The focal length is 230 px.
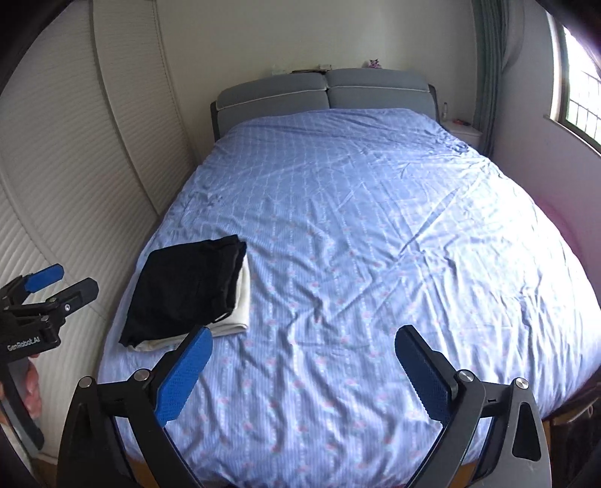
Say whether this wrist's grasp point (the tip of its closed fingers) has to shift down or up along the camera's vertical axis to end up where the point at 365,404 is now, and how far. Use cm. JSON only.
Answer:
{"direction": "down", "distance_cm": 23.3}

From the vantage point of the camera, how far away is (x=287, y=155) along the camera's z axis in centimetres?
105.1

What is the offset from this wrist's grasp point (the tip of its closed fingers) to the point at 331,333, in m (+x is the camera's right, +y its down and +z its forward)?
(0.054, 0.118, 0.315)

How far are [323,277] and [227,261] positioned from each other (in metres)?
0.22

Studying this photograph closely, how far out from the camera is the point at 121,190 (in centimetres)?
113.1

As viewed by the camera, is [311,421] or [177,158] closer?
[311,421]

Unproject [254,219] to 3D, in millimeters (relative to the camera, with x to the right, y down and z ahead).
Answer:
(-162, -121, 739)

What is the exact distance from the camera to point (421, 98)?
136.3 centimetres

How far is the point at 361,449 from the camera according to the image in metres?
0.29

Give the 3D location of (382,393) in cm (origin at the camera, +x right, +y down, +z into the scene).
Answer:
(14.4, 25.3, 35.5)

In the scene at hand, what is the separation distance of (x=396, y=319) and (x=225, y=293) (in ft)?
1.14

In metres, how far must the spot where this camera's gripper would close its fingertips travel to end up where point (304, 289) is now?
0.39

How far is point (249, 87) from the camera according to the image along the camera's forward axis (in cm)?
145.4

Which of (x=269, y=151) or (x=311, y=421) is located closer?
(x=311, y=421)

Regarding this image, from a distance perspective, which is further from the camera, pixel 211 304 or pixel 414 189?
pixel 414 189

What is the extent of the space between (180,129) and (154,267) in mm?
1906

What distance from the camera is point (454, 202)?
0.68m

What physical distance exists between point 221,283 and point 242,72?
1994 mm

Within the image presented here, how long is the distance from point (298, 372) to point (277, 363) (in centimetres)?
4.8

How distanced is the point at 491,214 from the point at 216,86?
2228 mm

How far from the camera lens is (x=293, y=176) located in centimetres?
89.6

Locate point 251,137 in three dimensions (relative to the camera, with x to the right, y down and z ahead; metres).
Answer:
(-0.332, -0.751, 1.300)

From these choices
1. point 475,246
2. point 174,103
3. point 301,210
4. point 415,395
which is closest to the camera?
point 415,395

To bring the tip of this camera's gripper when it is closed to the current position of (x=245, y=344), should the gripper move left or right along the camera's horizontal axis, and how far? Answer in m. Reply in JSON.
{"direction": "left", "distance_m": 0.124}

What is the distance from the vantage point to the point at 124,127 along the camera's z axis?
104.1cm

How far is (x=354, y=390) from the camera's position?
0.37m

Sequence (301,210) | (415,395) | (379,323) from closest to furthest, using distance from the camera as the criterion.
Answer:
(415,395), (379,323), (301,210)
